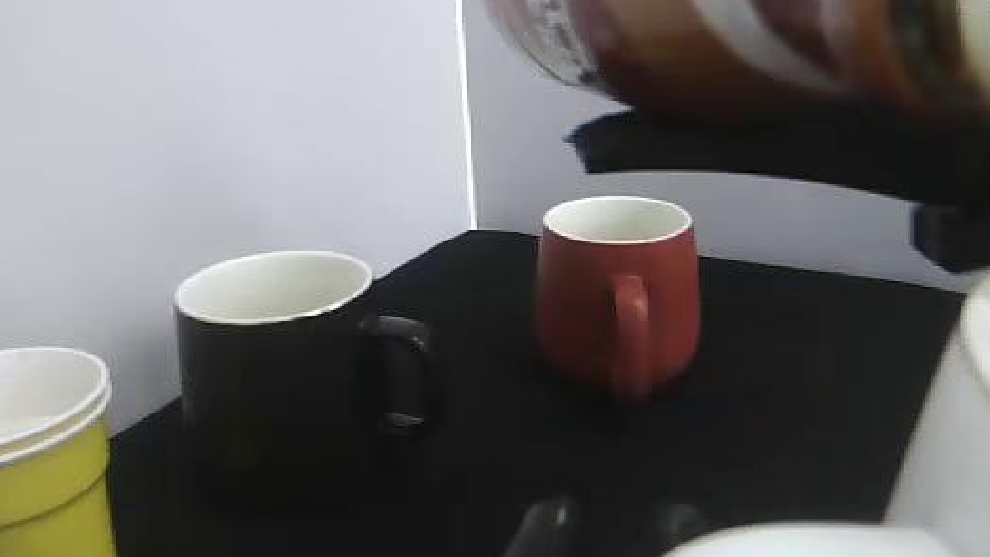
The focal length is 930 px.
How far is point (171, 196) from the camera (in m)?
0.472
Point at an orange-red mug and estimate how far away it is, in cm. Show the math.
Pixel: (618, 274)
Edge pixels: (536, 298), (698, 298)
Size in pixels = 698 - 536 = 162 px
Real size ≈ 8.6 cm
Distance = focal length * real size / size in pixels = 930 * 8.6 / 162 = 49.4 cm
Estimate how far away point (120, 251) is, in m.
0.447
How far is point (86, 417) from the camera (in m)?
0.319
